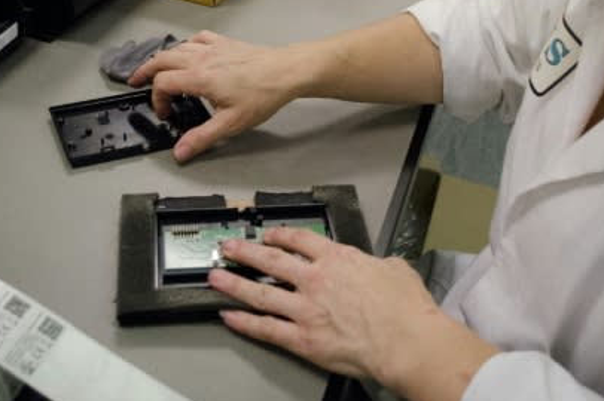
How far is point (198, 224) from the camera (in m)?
0.771
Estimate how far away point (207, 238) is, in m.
0.762
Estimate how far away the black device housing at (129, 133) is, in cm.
91.3
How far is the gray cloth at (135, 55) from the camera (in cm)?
100.9
